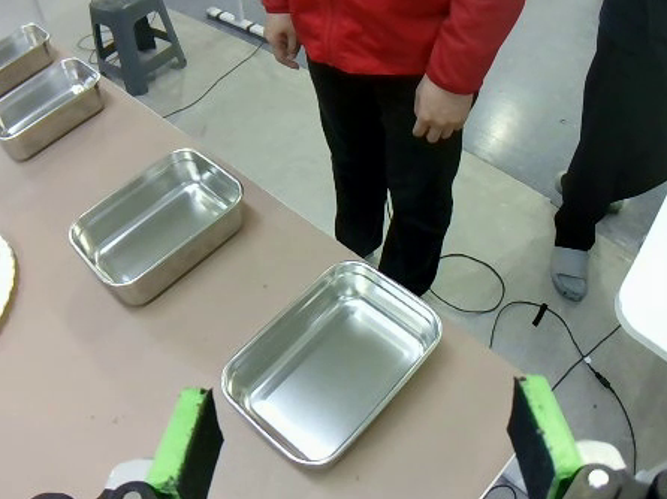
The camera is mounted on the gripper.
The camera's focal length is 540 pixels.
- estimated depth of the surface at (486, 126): 205 centimetres
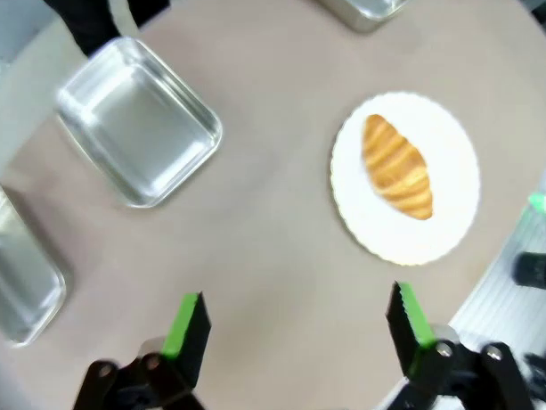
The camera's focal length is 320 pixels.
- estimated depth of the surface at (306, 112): 39 centimetres
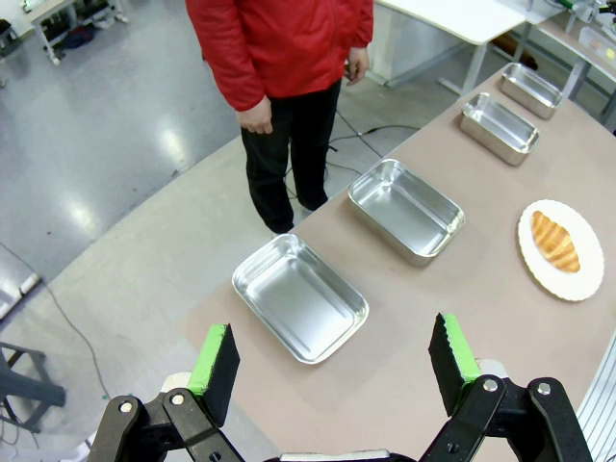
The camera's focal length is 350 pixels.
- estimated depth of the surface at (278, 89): 82 centimetres
